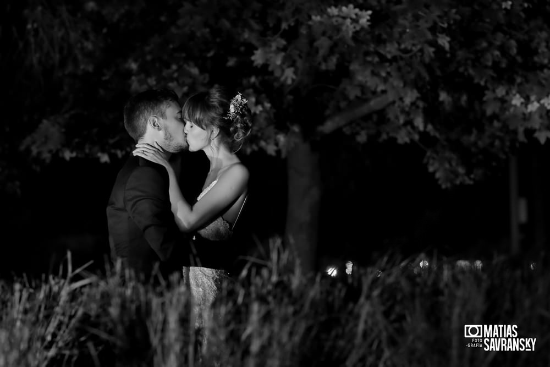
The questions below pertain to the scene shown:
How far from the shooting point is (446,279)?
216 inches

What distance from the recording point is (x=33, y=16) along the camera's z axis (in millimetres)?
11828

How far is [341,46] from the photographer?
9555 mm

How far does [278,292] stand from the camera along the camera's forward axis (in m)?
4.91

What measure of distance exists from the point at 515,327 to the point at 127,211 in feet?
7.28

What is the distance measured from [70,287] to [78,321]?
0.49m

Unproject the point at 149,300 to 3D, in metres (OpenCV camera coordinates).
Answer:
(-0.66, 0.62, 4.70)

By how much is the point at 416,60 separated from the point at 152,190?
5.71 m

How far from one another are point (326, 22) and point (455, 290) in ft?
16.0

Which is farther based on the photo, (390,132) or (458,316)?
(390,132)

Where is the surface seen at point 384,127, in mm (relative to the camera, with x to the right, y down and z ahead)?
(1422, -724, 11656)

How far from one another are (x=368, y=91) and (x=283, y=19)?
5.11 feet

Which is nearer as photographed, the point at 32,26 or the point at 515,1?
the point at 515,1

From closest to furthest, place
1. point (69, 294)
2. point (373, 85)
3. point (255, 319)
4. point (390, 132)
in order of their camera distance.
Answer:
point (255, 319), point (69, 294), point (373, 85), point (390, 132)

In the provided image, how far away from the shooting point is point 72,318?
549cm

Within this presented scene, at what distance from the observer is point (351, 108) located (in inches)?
445

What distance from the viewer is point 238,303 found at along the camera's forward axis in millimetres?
4656

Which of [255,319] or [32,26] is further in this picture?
[32,26]

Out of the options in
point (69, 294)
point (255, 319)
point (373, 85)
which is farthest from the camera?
point (373, 85)

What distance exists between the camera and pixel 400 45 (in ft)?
32.9

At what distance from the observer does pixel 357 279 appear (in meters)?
5.89

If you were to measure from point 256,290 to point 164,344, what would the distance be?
2.40 ft

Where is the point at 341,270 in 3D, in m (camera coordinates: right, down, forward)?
(0.45, 0.60, 6.13)
